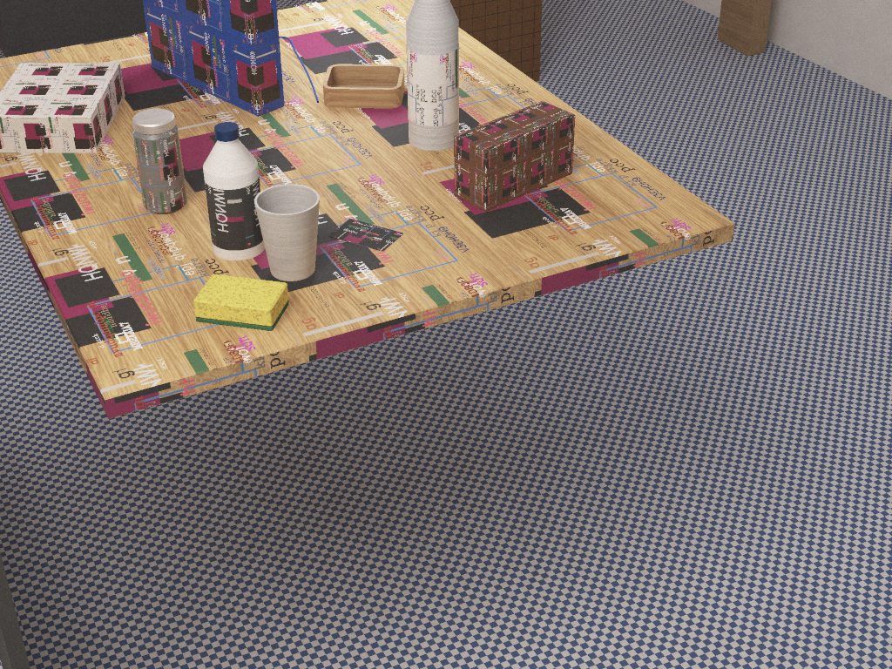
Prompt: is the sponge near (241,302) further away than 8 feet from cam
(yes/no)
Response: no

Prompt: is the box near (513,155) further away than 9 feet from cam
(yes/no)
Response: no

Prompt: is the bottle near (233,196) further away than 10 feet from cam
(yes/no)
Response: no

